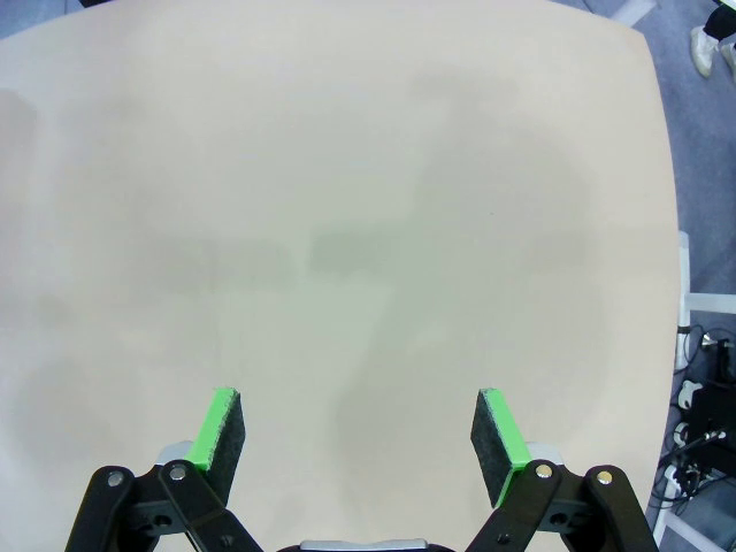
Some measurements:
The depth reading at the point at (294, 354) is 291 millimeters.
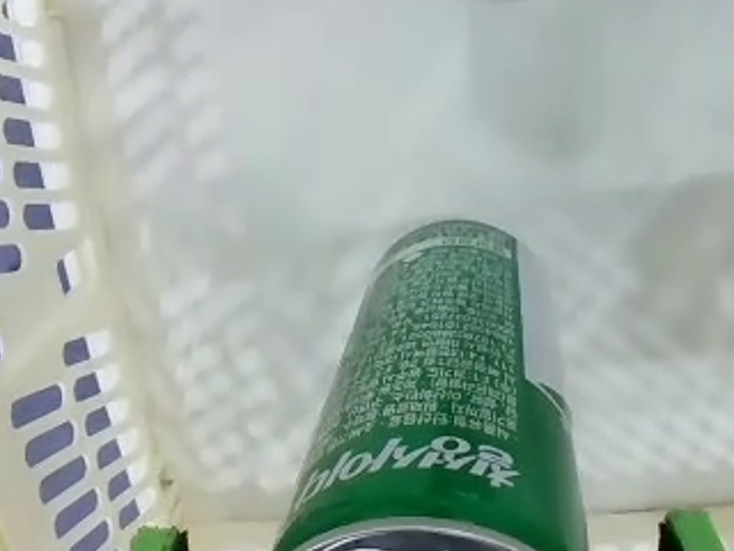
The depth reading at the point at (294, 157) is 225 millimeters.
